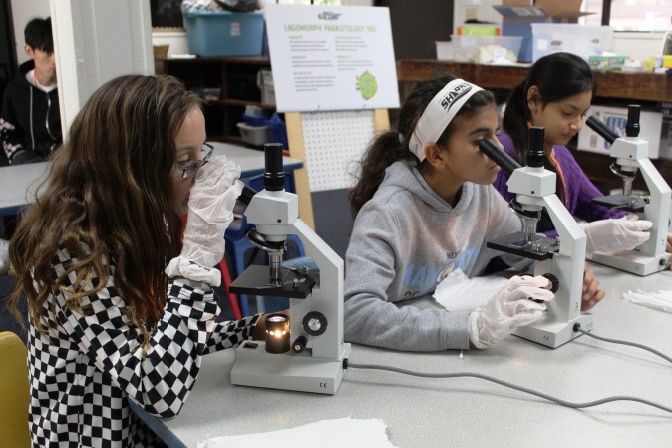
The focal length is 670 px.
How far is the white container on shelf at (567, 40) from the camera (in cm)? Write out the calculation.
Endpoints: (532, 42), (612, 41)
Real size ≈ 37.8 cm
Size in pixels = √((612 - 532)² + (42 - 41)²) = 80 px
Depth = focal length × real size / size in pixels = 670 × 37.8 / 80 = 316.6 cm
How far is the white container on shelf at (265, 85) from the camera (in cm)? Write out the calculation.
Endpoints: (263, 69), (268, 105)
Real size ≈ 29.8 cm
Size in pixels = √((268 - 263)² + (105 - 69)²) = 36 px
Depth = focal length × real size / size in pixels = 670 × 29.8 / 36 = 554.6 cm
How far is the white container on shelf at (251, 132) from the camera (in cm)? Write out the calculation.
Endpoints: (239, 131), (269, 135)
Real size ≈ 25.4 cm
Size in pixels = √((269 - 239)² + (135 - 131)²) = 30 px
Depth = focal length × real size / size in pixels = 670 × 25.4 / 30 = 567.3 cm
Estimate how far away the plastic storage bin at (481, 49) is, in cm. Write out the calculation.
Endpoints: (450, 49), (519, 50)
Real size ≈ 34.5 cm
Size in pixels = √((519 - 450)² + (50 - 49)²) = 69 px
Depth = focal length × real size / size in pixels = 670 × 34.5 / 69 = 335.0 cm
